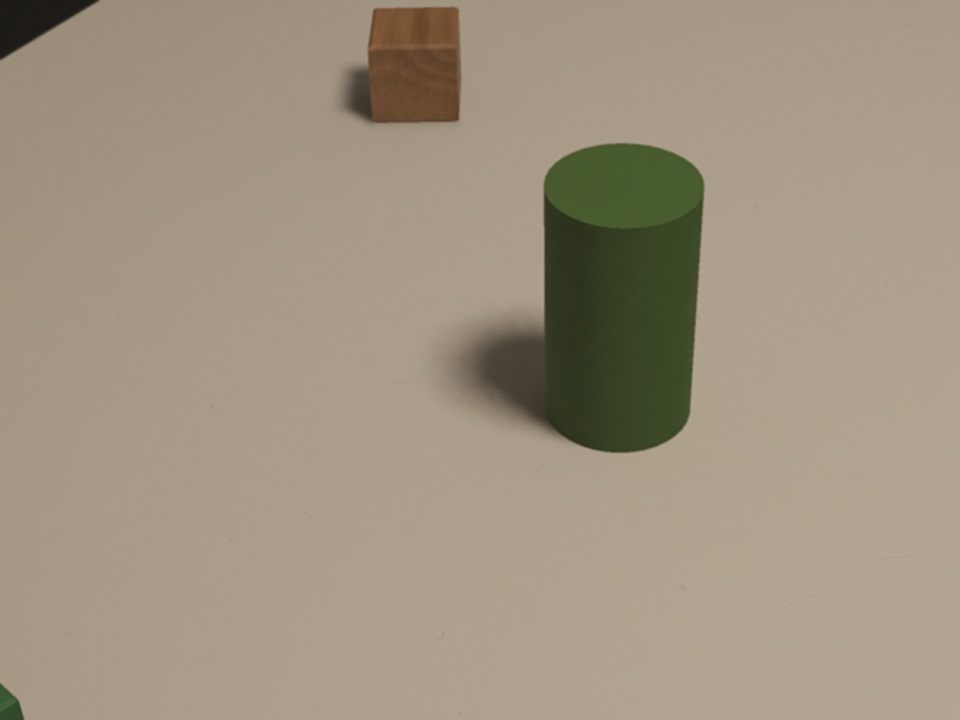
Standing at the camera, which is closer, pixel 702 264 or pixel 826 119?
pixel 702 264

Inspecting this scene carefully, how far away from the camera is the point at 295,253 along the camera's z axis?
0.612 metres

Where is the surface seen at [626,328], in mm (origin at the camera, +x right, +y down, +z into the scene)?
(43, -9, 492)

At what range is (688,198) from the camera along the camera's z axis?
1.580 feet

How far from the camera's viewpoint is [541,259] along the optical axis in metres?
0.605

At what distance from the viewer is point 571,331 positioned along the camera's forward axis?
0.500 meters

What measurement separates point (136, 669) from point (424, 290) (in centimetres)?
18.8

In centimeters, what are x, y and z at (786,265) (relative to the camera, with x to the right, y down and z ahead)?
(10.8, -3.3, 59.8)

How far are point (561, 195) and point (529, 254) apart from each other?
0.124 m

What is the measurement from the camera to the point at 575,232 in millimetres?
478

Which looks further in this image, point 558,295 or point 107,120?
point 107,120

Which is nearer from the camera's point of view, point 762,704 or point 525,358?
point 762,704

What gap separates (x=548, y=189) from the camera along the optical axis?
0.487 meters

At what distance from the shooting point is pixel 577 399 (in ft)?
1.686

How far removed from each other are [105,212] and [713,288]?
0.230 m

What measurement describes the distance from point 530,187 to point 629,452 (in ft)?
0.514

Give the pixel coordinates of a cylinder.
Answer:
[620, 294]

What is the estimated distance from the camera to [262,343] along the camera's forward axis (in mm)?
570
